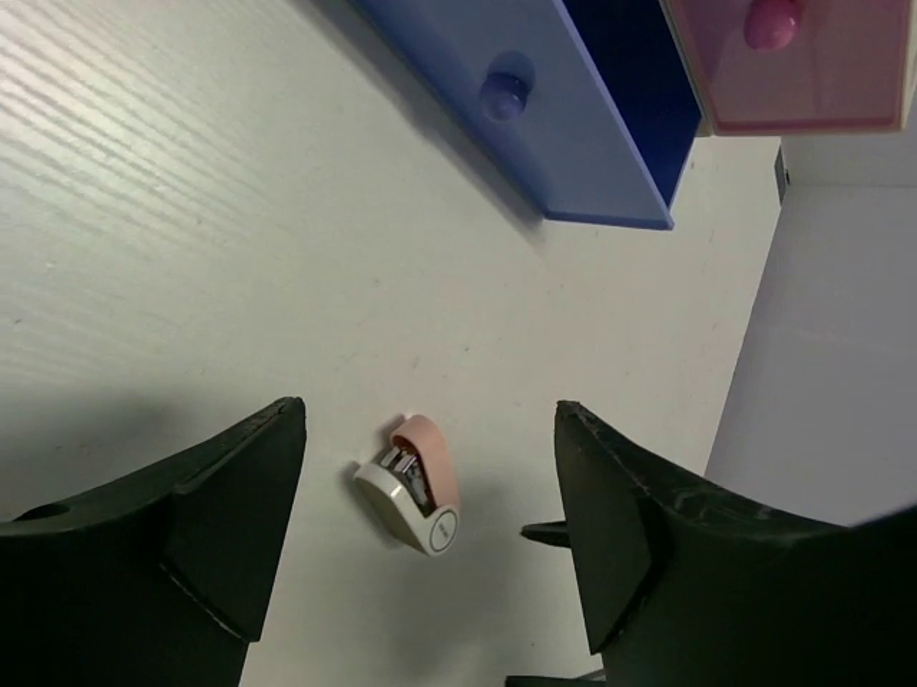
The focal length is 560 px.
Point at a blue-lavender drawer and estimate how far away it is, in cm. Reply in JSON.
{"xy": [570, 89], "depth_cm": 21.2}
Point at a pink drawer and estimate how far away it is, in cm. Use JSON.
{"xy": [775, 65], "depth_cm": 23.5}
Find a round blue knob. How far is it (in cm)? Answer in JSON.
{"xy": [505, 93], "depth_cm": 21.9}
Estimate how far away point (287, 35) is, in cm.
19.2
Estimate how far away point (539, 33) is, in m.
0.19
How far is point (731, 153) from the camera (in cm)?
59.3
